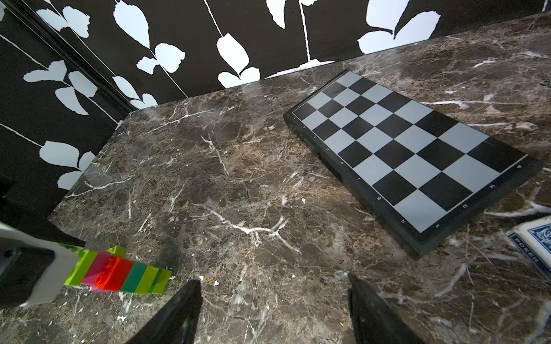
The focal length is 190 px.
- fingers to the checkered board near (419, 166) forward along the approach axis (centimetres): 14.2
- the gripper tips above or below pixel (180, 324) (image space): above
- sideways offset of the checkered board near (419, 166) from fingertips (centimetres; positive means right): 16.7
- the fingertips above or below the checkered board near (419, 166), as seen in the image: below
